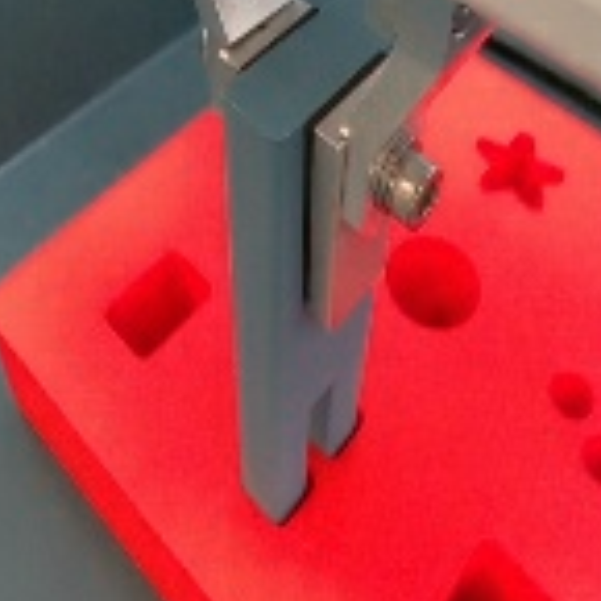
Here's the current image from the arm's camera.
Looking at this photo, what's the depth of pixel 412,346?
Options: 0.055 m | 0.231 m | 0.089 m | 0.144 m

0.231 m

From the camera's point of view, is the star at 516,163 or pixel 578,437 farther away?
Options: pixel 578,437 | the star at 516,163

the star at 516,163

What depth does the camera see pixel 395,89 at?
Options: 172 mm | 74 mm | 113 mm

113 mm

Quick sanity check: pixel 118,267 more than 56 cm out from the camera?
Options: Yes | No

No

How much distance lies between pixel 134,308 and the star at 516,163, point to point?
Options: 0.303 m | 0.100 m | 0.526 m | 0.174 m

0.174 m

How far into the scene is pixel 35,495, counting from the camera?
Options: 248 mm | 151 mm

248 mm

